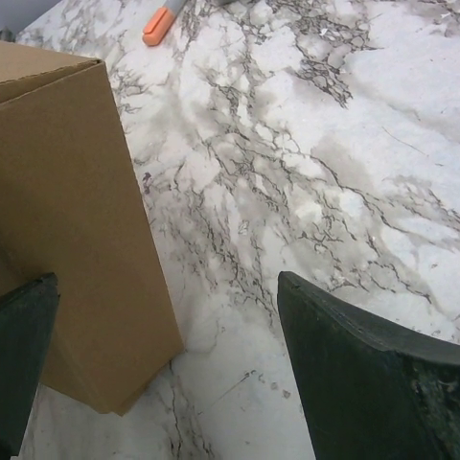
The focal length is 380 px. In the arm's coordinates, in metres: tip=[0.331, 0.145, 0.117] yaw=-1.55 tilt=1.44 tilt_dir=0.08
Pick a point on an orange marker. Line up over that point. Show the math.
Orange marker: pixel (163, 18)
Going straight down, the gripper lands at: (247, 346)
Gap right in the image ≈ -0.054 m
Gap up in the image ≈ 0.379 m
Image right, in the arm's axes = (cos(yaw), sin(yaw)) = (cos(-1.55), sin(-1.55)) = (0.021, -1.000)
Image up, in the arm's axes = (-sin(yaw), cos(yaw)) = (1.000, 0.021)
Move = gap right × image right + gap up × image up = -0.054 × (0.021, -1.000) + 0.379 × (1.000, 0.021) = (0.378, 0.062) m
Target = tip + move = (0.331, 0.145) + (0.378, 0.062) = (0.709, 0.207) m
Length of the move = √(0.378² + 0.062²) = 0.383 m
Already lined up (within 0.02 m)? 0.383 ≥ 0.02, so no
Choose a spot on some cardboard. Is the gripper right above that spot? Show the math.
Cardboard: pixel (20, 184)
Going straight down, the gripper lands at: (247, 346)
Gap right in the image ≈ -0.024 m
Gap up in the image ≈ 0.017 m
Image right, in the arm's axes = (cos(yaw), sin(yaw)) = (cos(-1.55), sin(-1.55)) = (0.021, -1.000)
Image up, in the arm's axes = (-sin(yaw), cos(yaw)) = (1.000, 0.021)
Move = gap right × image right + gap up × image up = -0.024 × (0.021, -1.000) + 0.017 × (1.000, 0.021) = (0.016, 0.024) m
Target = tip + move = (0.331, 0.145) + (0.016, 0.024) = (0.347, 0.169) m
Length of the move = √(0.016² + 0.024²) = 0.029 m
Lined up (within 0.02 m)? 0.029 ≥ 0.02, so no
